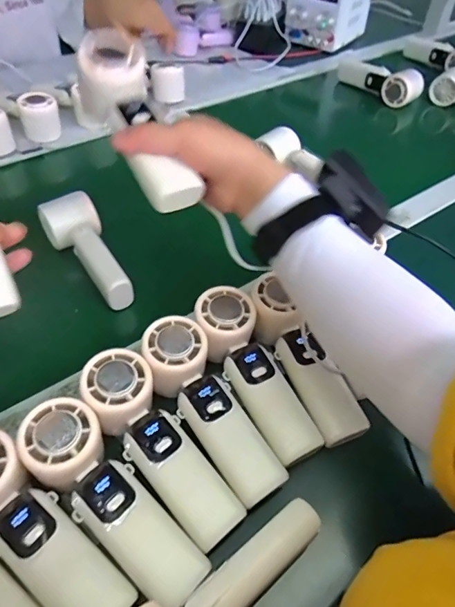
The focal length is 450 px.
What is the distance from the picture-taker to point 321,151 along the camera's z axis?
1.132 meters

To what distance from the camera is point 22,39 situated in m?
0.856

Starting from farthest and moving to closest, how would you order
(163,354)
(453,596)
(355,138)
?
(355,138) > (163,354) > (453,596)

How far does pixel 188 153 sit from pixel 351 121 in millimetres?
704

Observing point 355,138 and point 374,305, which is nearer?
point 374,305

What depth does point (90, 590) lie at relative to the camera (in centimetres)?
28.9

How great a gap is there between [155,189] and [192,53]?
76.1 cm

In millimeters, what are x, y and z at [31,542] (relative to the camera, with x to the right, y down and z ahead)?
(-126, 154, 291)

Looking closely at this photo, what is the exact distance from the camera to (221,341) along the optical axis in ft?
1.306

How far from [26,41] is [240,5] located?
18.48 inches

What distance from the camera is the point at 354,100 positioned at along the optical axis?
2.943ft

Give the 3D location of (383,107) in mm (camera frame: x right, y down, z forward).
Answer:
(294, -370, 851)

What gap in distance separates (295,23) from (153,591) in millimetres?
1094

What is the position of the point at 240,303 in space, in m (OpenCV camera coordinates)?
(0.012, 0.000, 0.412)

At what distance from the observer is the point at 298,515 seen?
1.007 feet

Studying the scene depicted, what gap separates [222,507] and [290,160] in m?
0.469

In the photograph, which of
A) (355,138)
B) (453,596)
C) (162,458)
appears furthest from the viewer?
(355,138)

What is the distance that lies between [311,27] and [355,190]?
0.829m

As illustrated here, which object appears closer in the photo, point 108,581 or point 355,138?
point 108,581

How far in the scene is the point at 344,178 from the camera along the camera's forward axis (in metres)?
0.342

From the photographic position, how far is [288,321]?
0.412 m

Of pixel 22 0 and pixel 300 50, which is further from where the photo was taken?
pixel 300 50

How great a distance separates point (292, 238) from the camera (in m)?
0.348
